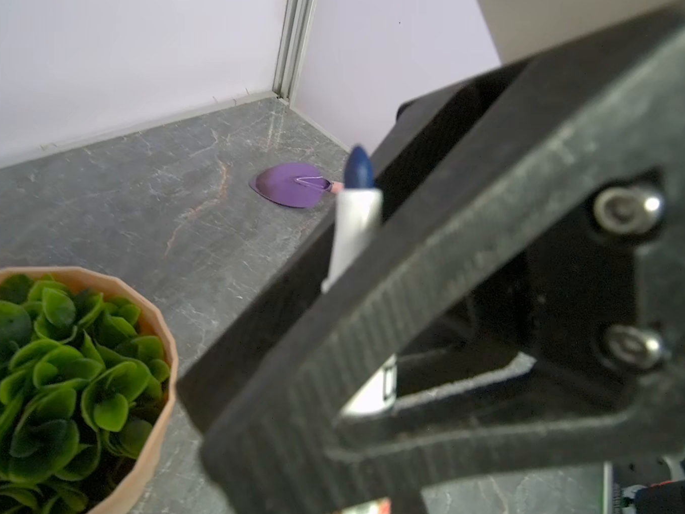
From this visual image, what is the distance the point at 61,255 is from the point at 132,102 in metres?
0.244

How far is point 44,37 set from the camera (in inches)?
14.22

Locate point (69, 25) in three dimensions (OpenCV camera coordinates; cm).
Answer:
(-29.6, -23.4, 37.3)

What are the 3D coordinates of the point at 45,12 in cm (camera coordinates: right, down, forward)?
(-30.3, -23.3, 35.2)

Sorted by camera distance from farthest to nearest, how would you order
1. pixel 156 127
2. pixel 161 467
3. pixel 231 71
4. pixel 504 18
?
pixel 231 71 → pixel 156 127 → pixel 161 467 → pixel 504 18

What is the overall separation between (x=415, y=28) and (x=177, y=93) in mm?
378

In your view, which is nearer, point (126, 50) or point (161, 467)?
point (161, 467)

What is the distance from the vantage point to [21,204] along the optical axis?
34.8 cm

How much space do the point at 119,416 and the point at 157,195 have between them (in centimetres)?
30.3

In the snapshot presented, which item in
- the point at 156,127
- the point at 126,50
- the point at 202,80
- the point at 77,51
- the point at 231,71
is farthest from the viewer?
the point at 231,71

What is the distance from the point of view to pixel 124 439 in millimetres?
179

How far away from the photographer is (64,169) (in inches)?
15.44

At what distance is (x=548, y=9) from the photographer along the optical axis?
0.242 ft

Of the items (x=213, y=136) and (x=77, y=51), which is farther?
(x=213, y=136)

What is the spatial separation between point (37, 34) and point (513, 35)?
47.7cm

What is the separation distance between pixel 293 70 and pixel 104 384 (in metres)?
0.651

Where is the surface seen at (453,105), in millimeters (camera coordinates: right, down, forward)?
(23, -30, 72)

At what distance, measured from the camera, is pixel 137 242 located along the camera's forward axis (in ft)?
1.194

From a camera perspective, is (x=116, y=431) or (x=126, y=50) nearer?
(x=116, y=431)

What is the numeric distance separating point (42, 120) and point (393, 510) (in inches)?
20.55

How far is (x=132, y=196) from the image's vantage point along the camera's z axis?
0.400 m

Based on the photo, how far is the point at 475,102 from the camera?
2.89 inches

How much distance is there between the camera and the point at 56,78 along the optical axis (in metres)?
0.386
